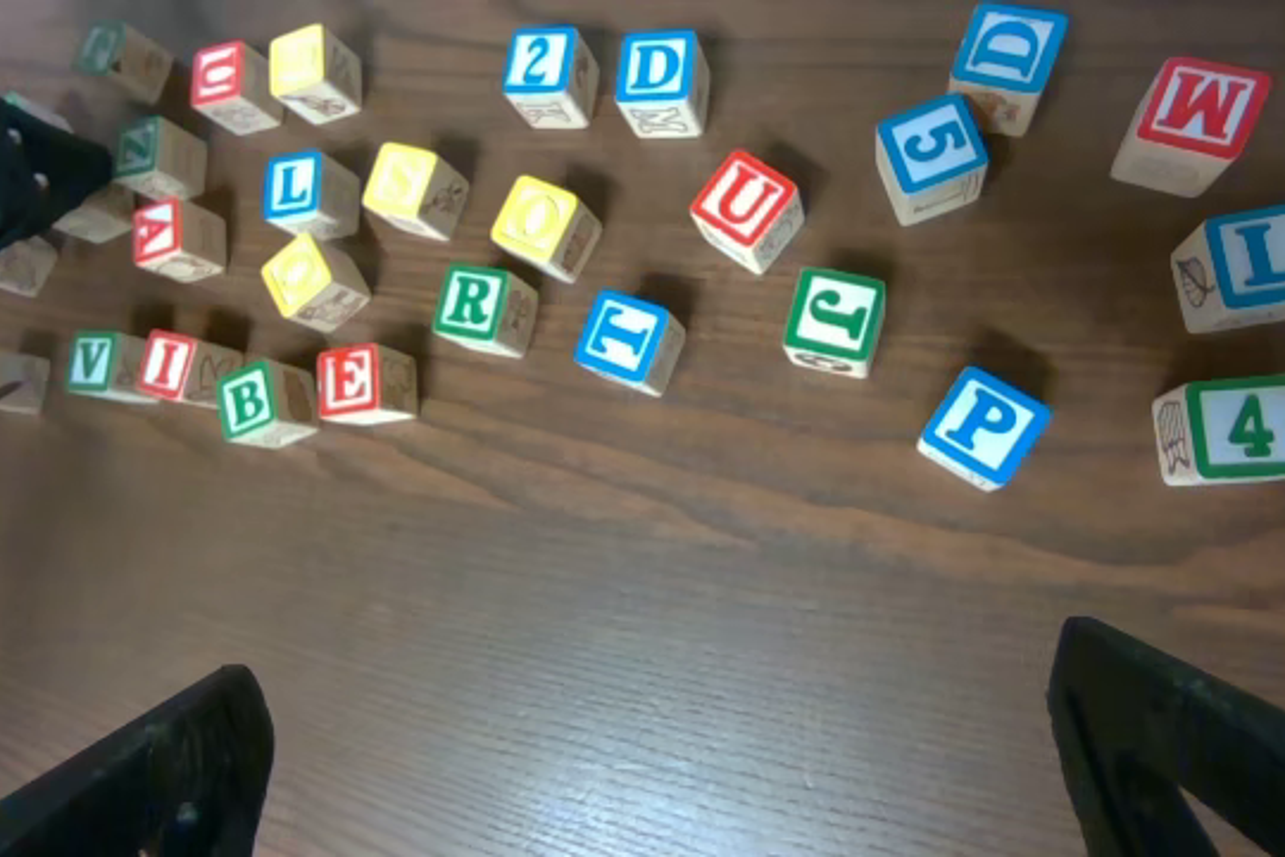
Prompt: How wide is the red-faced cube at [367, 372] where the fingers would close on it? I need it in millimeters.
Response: 41

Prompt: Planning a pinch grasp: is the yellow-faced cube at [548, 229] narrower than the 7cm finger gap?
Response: yes

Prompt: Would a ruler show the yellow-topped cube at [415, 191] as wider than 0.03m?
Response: yes

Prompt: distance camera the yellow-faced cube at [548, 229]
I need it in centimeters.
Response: 30.8

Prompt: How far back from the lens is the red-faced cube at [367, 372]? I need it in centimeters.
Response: 32.5

